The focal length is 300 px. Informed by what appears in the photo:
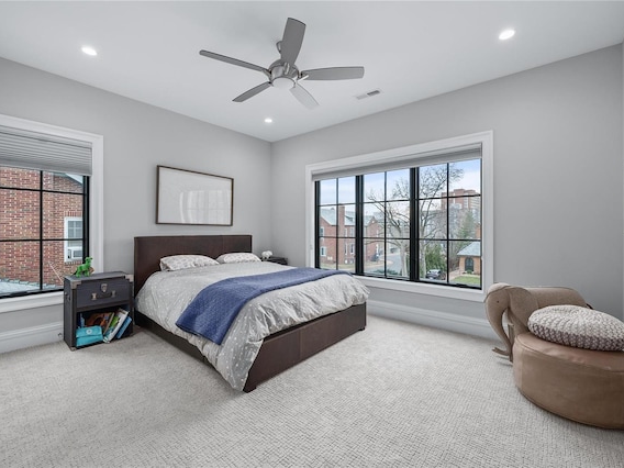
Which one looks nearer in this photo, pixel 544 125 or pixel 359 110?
pixel 544 125

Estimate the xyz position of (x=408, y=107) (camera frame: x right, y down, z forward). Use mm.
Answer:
(1219, -1603, 3735)

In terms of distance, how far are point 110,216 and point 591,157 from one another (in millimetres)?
4951

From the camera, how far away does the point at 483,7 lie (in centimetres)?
212

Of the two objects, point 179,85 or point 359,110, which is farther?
point 359,110

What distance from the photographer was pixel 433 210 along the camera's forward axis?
12.2 feet

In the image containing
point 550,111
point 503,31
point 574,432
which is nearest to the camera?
point 574,432

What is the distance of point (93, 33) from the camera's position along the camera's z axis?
96.3 inches

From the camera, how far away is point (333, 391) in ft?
7.09

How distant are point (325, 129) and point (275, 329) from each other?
3.34 metres

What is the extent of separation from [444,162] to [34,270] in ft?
15.1

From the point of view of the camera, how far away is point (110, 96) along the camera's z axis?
137 inches

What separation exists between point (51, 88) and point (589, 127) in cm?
522

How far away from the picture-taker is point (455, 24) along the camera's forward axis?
90.4 inches

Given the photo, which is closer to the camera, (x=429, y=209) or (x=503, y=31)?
(x=503, y=31)

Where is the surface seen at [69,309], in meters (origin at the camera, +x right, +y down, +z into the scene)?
(-2.37, 0.74, 2.91)

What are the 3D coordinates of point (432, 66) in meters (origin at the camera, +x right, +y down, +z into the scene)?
(1.18, -1.64, 2.89)

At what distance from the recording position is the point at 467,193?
11.4 feet

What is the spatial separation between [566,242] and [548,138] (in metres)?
1.00

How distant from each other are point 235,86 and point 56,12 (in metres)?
1.51

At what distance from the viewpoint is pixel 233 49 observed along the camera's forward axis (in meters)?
2.65

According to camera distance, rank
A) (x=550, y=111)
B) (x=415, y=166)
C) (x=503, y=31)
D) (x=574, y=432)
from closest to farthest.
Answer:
(x=574, y=432)
(x=503, y=31)
(x=550, y=111)
(x=415, y=166)

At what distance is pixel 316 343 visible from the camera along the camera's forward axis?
276 cm
